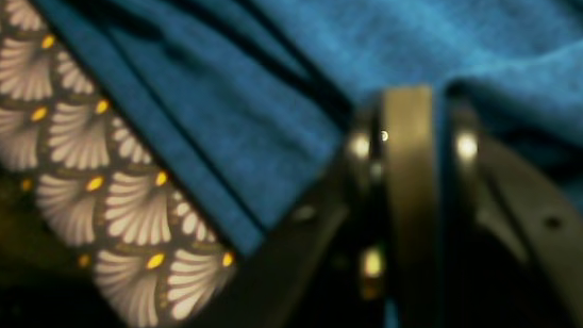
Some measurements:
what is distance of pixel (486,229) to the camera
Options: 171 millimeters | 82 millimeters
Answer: 82 millimeters
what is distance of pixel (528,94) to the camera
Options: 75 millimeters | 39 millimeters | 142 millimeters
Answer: 142 millimeters
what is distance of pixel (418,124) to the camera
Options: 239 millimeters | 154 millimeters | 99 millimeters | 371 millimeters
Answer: 99 millimeters
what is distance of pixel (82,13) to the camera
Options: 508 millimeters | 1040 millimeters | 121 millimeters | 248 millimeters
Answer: 248 millimeters
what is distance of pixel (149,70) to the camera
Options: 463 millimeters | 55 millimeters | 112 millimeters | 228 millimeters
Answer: 228 millimeters
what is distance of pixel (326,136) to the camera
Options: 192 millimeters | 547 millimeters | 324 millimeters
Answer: 192 millimeters
